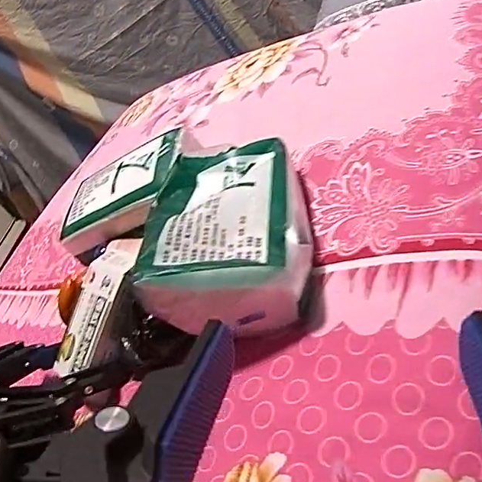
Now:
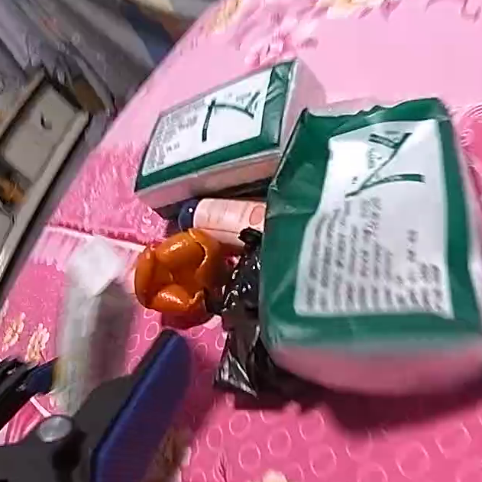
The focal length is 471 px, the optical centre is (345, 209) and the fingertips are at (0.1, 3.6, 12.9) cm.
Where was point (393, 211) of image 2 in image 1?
[230, 205]
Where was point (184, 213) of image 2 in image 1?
[98, 251]
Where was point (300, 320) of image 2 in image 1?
[156, 268]
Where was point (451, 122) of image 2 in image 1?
[288, 154]
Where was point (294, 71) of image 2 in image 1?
[180, 135]
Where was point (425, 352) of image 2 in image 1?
[245, 286]
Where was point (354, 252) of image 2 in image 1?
[199, 229]
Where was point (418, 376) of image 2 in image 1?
[246, 311]
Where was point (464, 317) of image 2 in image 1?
[274, 264]
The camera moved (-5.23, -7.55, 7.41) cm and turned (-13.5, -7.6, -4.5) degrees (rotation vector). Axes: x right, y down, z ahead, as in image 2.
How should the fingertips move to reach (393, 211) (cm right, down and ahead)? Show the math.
In image 1: (230, 205)
Lens distortion: small
With the camera's turn undone = (230, 205) rotated by (13.5, 7.6, 4.5) degrees = (297, 86)
Parallax in y = 86 − 211 = -125 px
Pixels from centre = 86 − 209 = -123 px
Depth = (focal length × move down − pixels from centre × move ahead) ÷ parallax = (471 × (-7.55) − (-123) × 7.41) ÷ (-125) = (-3556.05 − (-911.43)) ÷ (-125) = -2644.62 ÷ (-125) = 21.2 cm
Right of the camera = (x − centre x) × depth ÷ focal length = (393 − 345) × 21.2 ÷ 471 = 2.2 cm
Down from the camera = (y − centre y) × depth ÷ focal length = (211 − 209) × 21.2 ÷ 471 = 0.1 cm
Offset = (right, down, depth) − fingertips = (2.2, 0.1, 21.2) − (0.1, 3.6, 12.9) = (2.1, -3.5, 8.3) cm
Would closing now pinch that exact spot? no
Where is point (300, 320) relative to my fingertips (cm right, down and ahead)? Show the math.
In image 1: (156, 268)
Lens distortion: significant, but it mostly cancels in the depth
With the camera's turn undone = (156, 268) rotated by (13.5, 7.6, 4.5) degrees = (226, 144)
Parallax in y = 144 − 320 = -176 px
Pixels from centre = 144 − 209 = -65 px
Depth = (focal length × move down − pixels from centre × move ahead) ÷ parallax = (471 × (-7.55) − (-65) × 7.41) ÷ (-176) = (-3556.05 − (-481.65)) ÷ (-176) = -3074.4 ÷ (-176) = 17.5 cm
Right of the camera = (x − centre x) × depth ÷ focal length = (300 − 345) × 17.5 ÷ 471 = -1.7 cm
Down from the camera = (y − centre y) × depth ÷ focal length = (320 − 209) × 17.5 ÷ 471 = 4.1 cm
Offset = (right, down, depth) − fingertips = (-1.7, 4.1, 17.5) − (0.1, 3.6, 12.9) = (-1.8, 0.5, 4.6) cm
Would closing now pinch that exact spot? no
